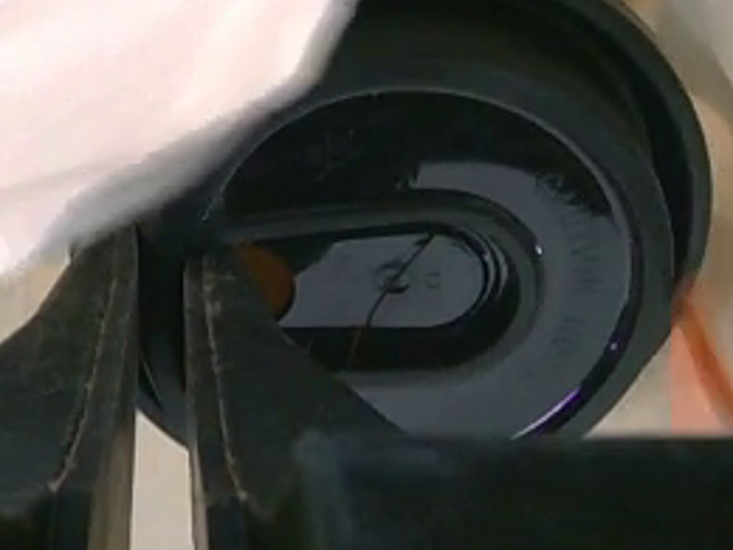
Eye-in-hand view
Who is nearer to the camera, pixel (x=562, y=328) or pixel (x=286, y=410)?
pixel (x=286, y=410)
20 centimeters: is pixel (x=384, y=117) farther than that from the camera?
no
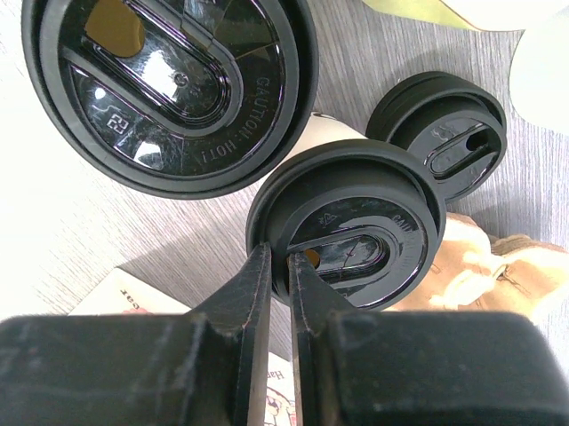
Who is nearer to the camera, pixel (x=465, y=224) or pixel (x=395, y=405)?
pixel (x=395, y=405)
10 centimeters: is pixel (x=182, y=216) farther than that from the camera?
yes
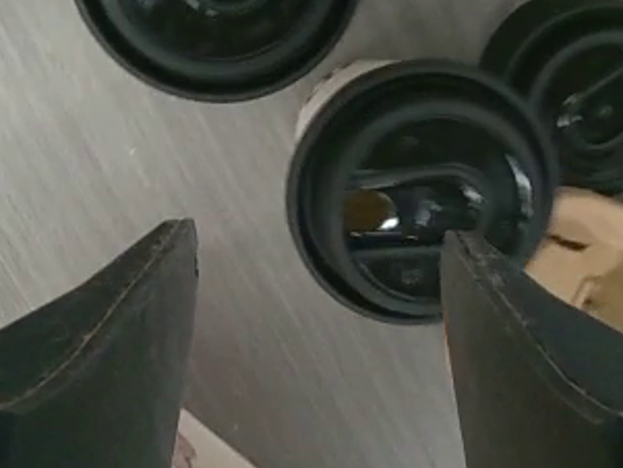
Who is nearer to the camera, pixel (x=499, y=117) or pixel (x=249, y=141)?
pixel (x=499, y=117)
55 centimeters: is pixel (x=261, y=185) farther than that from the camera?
no
